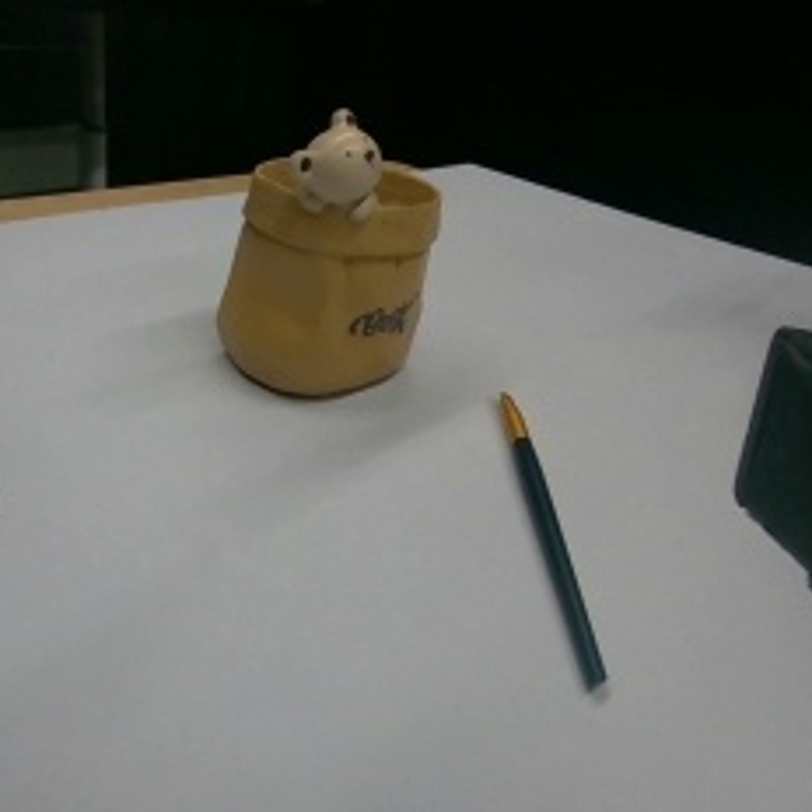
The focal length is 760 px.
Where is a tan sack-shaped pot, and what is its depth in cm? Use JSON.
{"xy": [323, 292], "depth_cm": 27.7}
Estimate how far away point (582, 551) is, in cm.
23.9
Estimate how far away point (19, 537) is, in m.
0.21
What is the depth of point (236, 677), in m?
0.18
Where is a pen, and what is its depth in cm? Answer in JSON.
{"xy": [537, 488], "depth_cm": 25.6}
